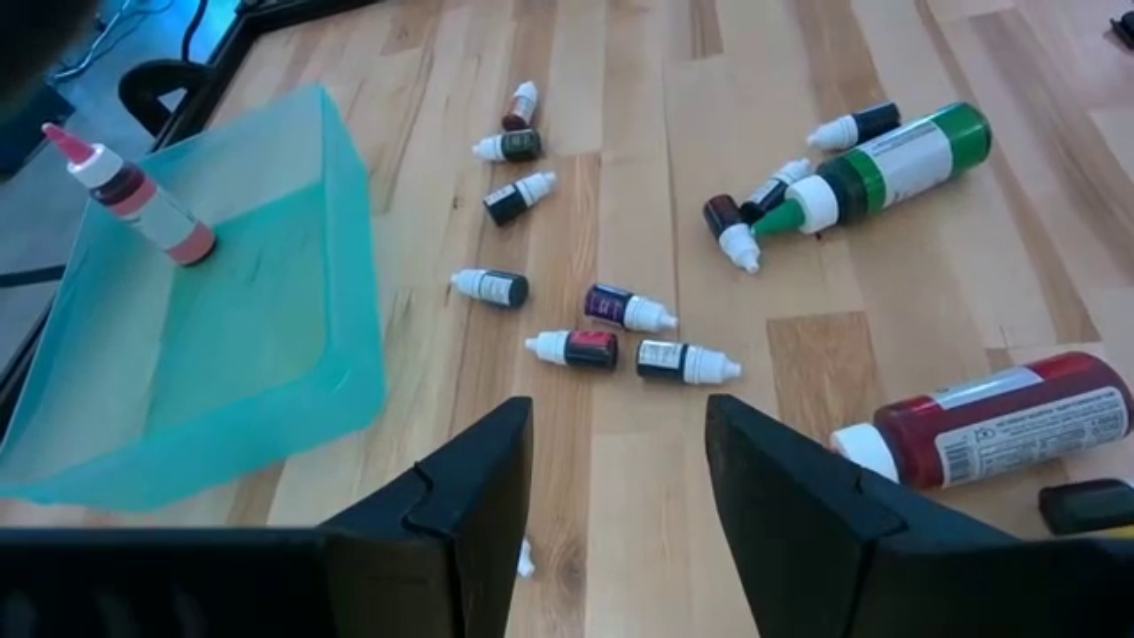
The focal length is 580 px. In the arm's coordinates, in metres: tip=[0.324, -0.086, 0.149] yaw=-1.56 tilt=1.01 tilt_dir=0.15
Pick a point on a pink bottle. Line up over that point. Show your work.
Pink bottle: pixel (132, 195)
Going straight down, the gripper lands at: (683, 597)
Gap right in the image ≈ -0.332 m
Gap up in the image ≈ 0.250 m
Image right, in the arm's axes = (cos(yaw), sin(yaw)) = (cos(-1.56), sin(-1.56)) = (0.011, -1.000)
Image up, in the arm's axes = (-sin(yaw), cos(yaw)) = (1.000, 0.011)
Move = gap right × image right + gap up × image up = -0.332 × (0.011, -1.000) + 0.250 × (1.000, 0.011) = (0.246, 0.335) m
Target = tip + move = (0.324, -0.086) + (0.246, 0.335) = (0.570, 0.249) m
Distance to move = √(0.246² + 0.335²) = 0.416 m
Lined up before the move (within 0.02 m)? 0.416 ≥ 0.02, so no
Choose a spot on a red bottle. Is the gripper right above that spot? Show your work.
Red bottle: pixel (1040, 410)
Going straight down, the gripper lands at: (683, 597)
Gap right in the image ≈ 0.136 m
Gap up in the image ≈ 0.047 m
Image right, in the arm's axes = (cos(yaw), sin(yaw)) = (cos(-1.56), sin(-1.56)) = (0.011, -1.000)
Image up, in the arm's axes = (-sin(yaw), cos(yaw)) = (1.000, 0.011)
Move = gap right × image right + gap up × image up = 0.136 × (0.011, -1.000) + 0.047 × (1.000, 0.011) = (0.048, -0.135) m
Target = tip + move = (0.324, -0.086) + (0.048, -0.135) = (0.372, -0.221) m
Distance to move = √(0.048² + (-0.135)²) = 0.143 m
Lined up (within 0.02 m)? 0.143 ≥ 0.02, so no
